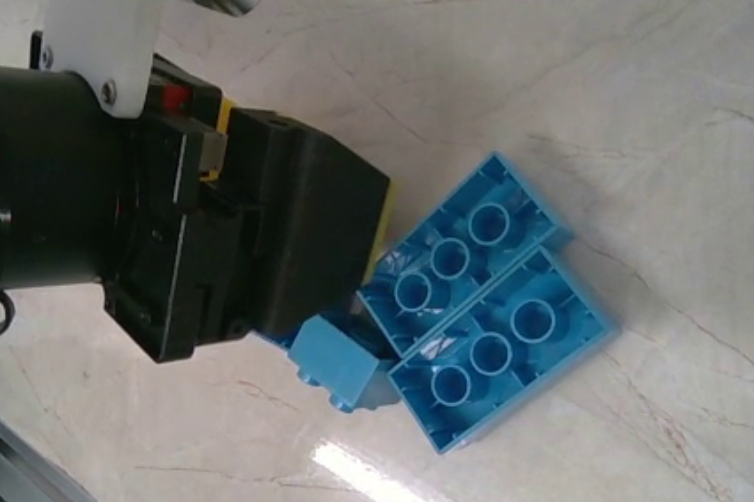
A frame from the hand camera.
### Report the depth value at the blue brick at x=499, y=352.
21.2 centimeters from the camera.

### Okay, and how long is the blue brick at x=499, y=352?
I'd guess 6.5 centimeters.

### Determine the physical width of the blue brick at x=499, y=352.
About 3.3 centimeters.

